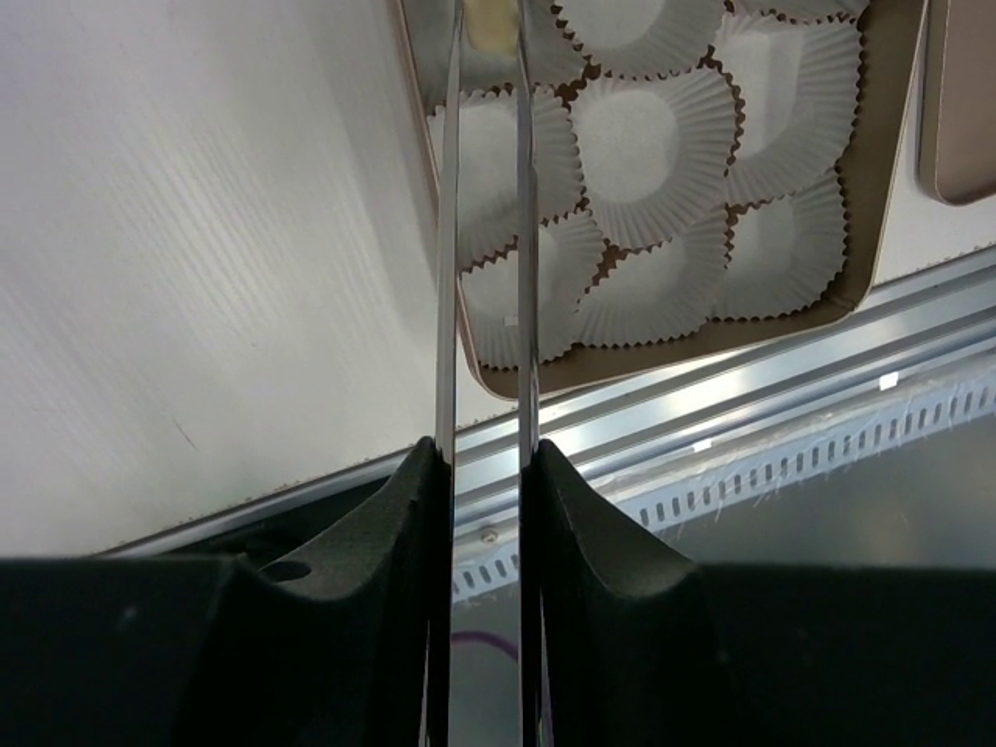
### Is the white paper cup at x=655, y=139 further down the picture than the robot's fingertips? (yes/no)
No.

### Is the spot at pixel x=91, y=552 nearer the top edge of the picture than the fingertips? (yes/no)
No.

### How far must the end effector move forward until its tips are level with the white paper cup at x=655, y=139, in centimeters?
16.7cm forward.

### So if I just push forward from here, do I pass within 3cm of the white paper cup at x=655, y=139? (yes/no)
no

